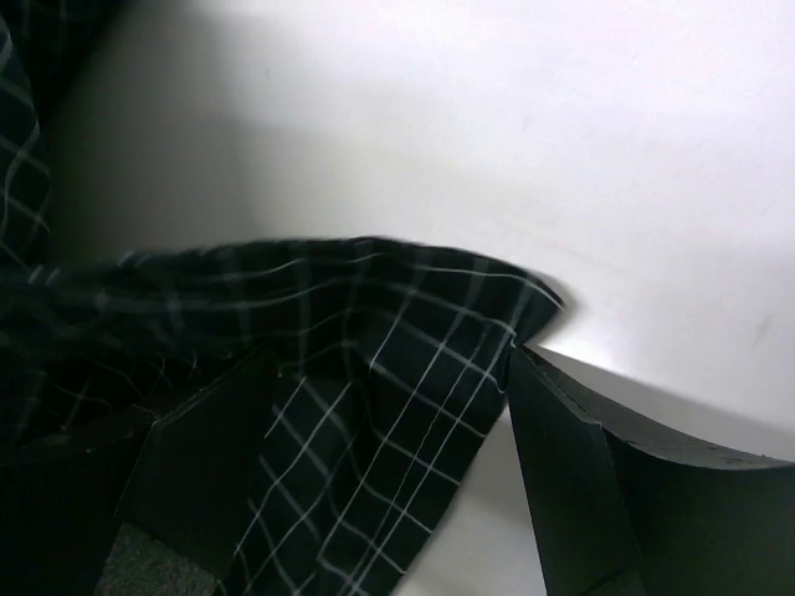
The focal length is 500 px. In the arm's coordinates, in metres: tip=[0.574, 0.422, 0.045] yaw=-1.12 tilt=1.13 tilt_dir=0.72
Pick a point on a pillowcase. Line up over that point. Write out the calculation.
Pillowcase: pixel (374, 360)
Where the gripper would land: (422, 357)
Offset right in the picture ~ -0.018 m
Offset up in the picture ~ -0.001 m
Picture right, in the arm's axes = (cos(yaw), sin(yaw)) = (cos(-1.12), sin(-1.12)) = (0.436, -0.900)
Picture up, in the arm's axes = (-sin(yaw), cos(yaw)) = (0.900, 0.436)
Move = offset right * picture right + offset up * picture up = -0.018 * (0.436, -0.900) + (-0.001) * (0.900, 0.436) = (-0.009, 0.016) m
Target = tip + move = (0.574, 0.422) + (-0.009, 0.016) = (0.565, 0.438) m
Length of the move = sqrt((-0.009)**2 + 0.016**2) = 0.018 m
Lined up before moving (within 0.02 m)? 0.018 < 0.02, so yes
